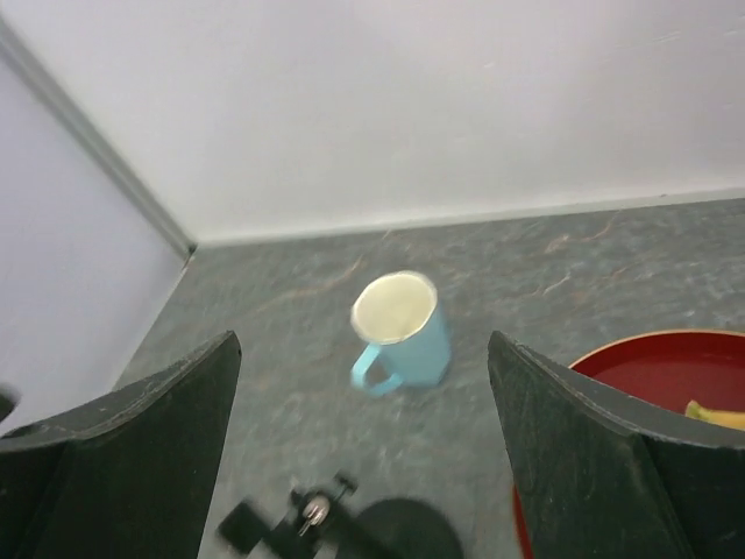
<question>In the real world, how wide is the light blue mug?
A) 0.044 meters B) 0.087 meters</question>
<answer>B)</answer>
<question>the depth at the red plate?
A) 0.411 meters B) 0.213 meters</question>
<answer>A)</answer>
